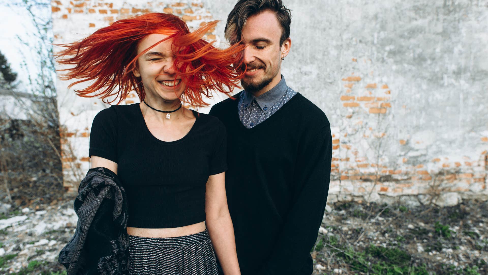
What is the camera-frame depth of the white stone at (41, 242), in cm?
350.4
